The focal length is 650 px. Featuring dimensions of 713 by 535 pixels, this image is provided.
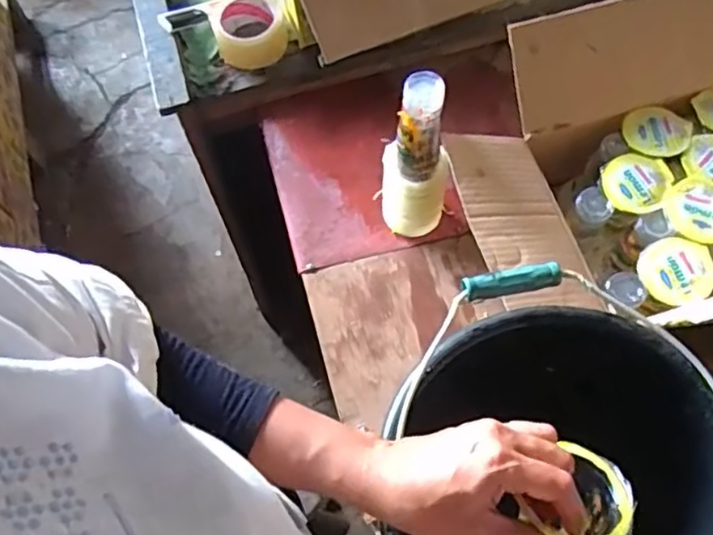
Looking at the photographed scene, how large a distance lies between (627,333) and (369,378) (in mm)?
319

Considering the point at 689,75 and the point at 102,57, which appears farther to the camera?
the point at 102,57

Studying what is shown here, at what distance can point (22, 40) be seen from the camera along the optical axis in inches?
72.21

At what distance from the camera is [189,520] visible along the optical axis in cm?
24.0

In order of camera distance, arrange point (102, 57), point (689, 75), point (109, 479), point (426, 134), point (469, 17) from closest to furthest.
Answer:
point (109, 479), point (426, 134), point (689, 75), point (469, 17), point (102, 57)

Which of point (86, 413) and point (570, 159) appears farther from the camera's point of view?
point (570, 159)

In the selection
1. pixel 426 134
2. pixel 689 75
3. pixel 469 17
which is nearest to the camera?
pixel 426 134

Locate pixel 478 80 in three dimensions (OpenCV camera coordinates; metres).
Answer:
(0.171, -0.261, 0.901)

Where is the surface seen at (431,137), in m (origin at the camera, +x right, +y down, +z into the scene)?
(0.079, -0.137, 0.676)

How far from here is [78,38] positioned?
1.881 m

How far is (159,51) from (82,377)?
723 mm

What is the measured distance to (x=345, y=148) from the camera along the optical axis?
2.889ft

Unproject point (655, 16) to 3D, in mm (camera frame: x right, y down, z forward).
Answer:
(327, -274, 697)

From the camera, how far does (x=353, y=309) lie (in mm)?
775

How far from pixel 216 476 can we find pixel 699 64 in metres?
0.725

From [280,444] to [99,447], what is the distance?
172 millimetres

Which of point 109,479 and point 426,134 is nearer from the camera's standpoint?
point 109,479

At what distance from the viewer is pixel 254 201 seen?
1.026 m

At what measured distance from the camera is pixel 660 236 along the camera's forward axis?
67.4cm

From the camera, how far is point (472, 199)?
634 millimetres

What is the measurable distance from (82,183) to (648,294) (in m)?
1.516

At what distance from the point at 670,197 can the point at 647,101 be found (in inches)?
5.47

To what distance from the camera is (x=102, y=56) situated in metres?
1.843
